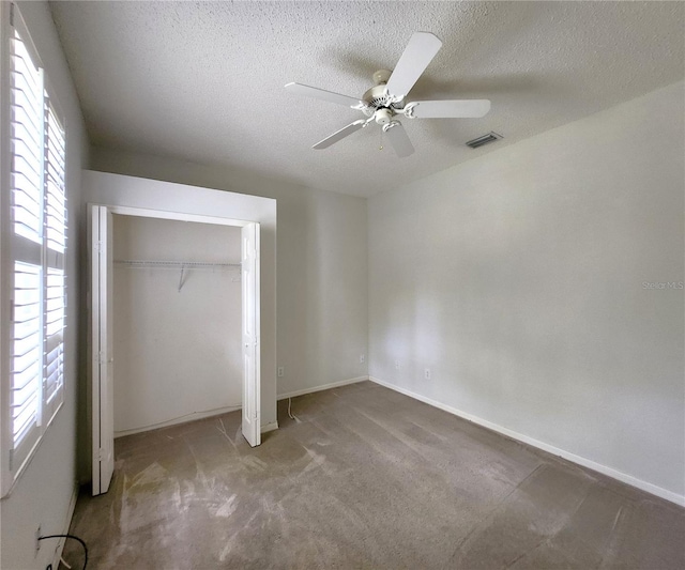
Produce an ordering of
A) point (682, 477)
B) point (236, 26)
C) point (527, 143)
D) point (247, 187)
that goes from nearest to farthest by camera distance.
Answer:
1. point (236, 26)
2. point (682, 477)
3. point (527, 143)
4. point (247, 187)

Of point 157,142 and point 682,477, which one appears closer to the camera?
point 682,477

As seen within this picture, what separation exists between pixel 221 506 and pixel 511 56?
10.7ft

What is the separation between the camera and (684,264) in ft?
6.18

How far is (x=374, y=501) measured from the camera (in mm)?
1953

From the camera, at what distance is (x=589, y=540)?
1.66 m

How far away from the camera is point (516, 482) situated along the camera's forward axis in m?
2.12

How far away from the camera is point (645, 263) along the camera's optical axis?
2021 millimetres

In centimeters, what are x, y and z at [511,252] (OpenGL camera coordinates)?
(159, 30, -276)

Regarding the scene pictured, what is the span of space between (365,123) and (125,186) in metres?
1.84

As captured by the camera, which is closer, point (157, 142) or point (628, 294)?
point (628, 294)

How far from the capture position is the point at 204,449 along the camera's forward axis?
2.53m

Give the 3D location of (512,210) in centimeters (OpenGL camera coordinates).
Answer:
(159, 70, -275)

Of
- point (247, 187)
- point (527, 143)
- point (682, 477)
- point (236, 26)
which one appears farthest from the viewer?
point (247, 187)

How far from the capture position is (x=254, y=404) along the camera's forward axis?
260 cm

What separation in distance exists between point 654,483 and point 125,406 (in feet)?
13.9

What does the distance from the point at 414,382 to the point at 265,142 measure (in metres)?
3.17

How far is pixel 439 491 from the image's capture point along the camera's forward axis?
205 centimetres

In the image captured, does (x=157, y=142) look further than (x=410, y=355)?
No

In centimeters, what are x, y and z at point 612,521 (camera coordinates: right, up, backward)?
(165, -145, -179)

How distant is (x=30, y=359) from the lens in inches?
42.3

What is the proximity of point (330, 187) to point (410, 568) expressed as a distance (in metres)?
3.68

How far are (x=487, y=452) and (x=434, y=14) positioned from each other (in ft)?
10.0
